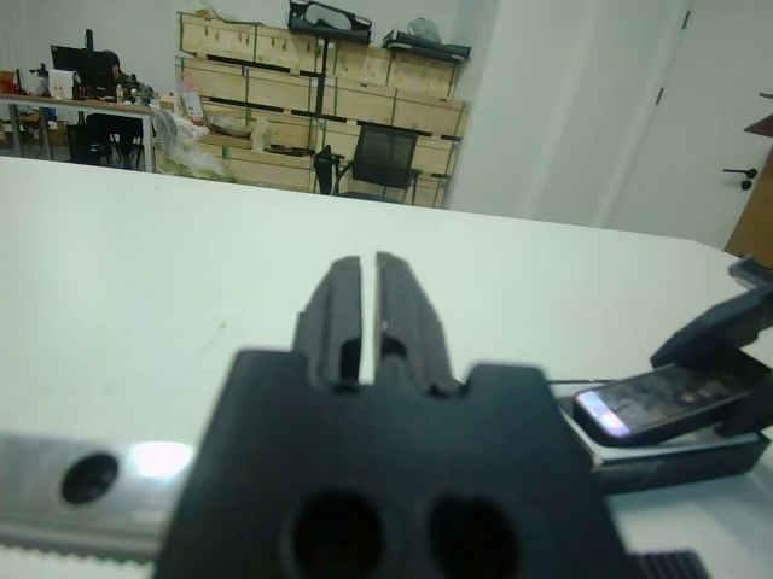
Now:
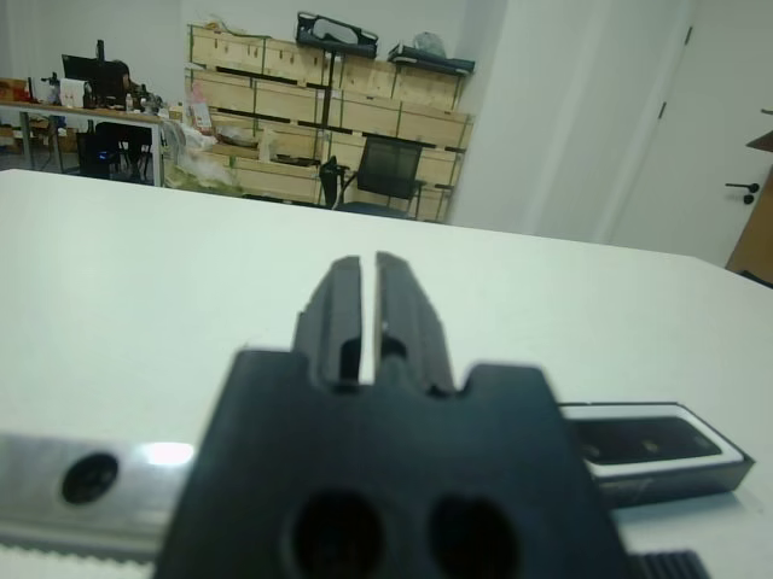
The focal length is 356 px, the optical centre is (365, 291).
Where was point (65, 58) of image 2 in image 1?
[54, 49]
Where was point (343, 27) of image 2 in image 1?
[336, 12]
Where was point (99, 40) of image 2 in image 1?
[88, 30]
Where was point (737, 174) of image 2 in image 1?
[734, 159]
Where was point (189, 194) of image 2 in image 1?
[181, 180]
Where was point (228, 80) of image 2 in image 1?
[220, 68]
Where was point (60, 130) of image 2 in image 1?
[51, 123]
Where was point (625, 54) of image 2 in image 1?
[622, 39]
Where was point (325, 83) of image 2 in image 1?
[318, 71]
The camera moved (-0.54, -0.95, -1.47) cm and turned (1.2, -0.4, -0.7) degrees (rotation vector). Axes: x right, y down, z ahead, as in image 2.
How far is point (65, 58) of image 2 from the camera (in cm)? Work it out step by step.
Match in image 1: (54, 49)
Lens distortion: too large to triangulate
Depth ≈ 271.9 cm
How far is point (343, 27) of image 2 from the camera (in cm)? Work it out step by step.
Match in image 1: (336, 12)
Lens distortion: small
Without the rotation = (336, 12) rotated by (-1.2, 0.4, 0.7) degrees = (342, 24)
Disparity in y = 24 − 27 = -3 px, too small to triangulate
Depth ≈ 230.3 cm
